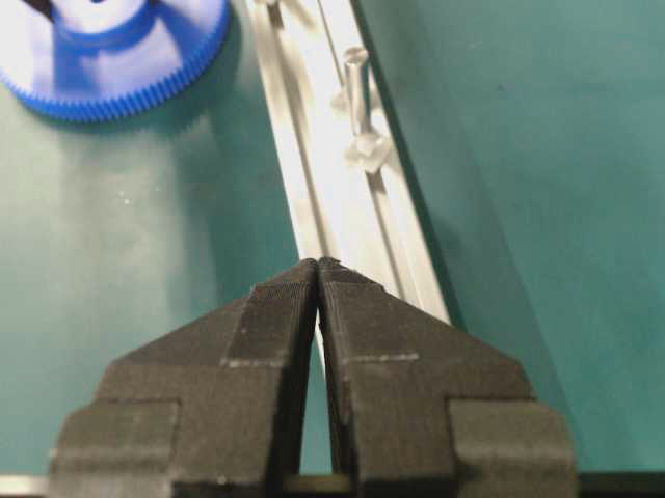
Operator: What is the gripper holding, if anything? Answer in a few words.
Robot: nothing
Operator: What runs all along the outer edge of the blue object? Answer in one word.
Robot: teeth
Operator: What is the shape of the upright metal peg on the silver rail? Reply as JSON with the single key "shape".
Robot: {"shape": "cylinder"}
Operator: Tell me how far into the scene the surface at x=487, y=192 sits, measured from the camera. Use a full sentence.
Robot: The camera is separated from the surface at x=487, y=192 by 35.4 cm.
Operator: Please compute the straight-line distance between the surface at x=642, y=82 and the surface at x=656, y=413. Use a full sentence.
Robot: The real-world distance between the surface at x=642, y=82 and the surface at x=656, y=413 is approximately 18.9 cm.
